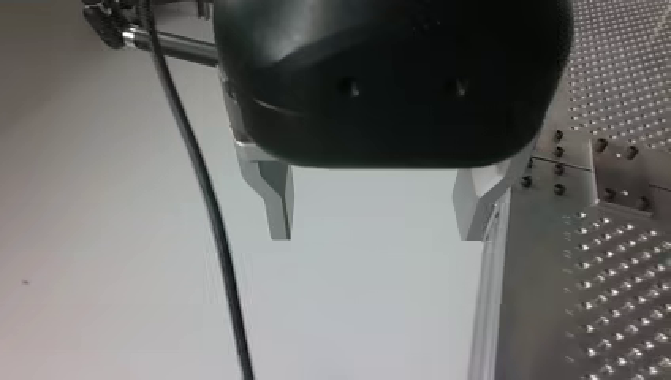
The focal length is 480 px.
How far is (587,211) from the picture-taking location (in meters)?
0.429

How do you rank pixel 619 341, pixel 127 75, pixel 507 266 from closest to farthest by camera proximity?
pixel 619 341 < pixel 507 266 < pixel 127 75

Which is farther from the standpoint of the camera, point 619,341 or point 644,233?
point 644,233

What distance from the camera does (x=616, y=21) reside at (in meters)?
0.742

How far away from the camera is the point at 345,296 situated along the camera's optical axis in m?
0.347

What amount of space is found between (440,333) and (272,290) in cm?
12.2

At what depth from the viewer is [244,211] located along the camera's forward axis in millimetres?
407

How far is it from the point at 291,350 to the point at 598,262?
259mm

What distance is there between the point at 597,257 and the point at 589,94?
0.268 meters

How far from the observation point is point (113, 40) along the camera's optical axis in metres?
0.649

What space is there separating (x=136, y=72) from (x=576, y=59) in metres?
0.573

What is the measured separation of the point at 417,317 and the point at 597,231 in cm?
18.8

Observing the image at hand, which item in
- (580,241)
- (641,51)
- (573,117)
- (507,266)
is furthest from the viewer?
(641,51)

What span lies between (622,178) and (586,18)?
394mm

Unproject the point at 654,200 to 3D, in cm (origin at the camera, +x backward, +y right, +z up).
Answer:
(-44.7, 29.1, 0.4)

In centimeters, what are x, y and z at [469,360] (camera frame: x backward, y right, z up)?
(-32.1, 8.5, -10.3)

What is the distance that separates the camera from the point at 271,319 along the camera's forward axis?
1.086ft

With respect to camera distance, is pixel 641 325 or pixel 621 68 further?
pixel 621 68

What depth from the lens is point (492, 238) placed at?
0.415 metres

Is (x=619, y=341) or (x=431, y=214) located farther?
(x=431, y=214)

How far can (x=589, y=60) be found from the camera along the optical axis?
25.17 inches

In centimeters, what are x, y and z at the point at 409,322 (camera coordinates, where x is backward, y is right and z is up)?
(-33.7, 4.8, -8.2)

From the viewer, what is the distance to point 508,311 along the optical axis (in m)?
0.347
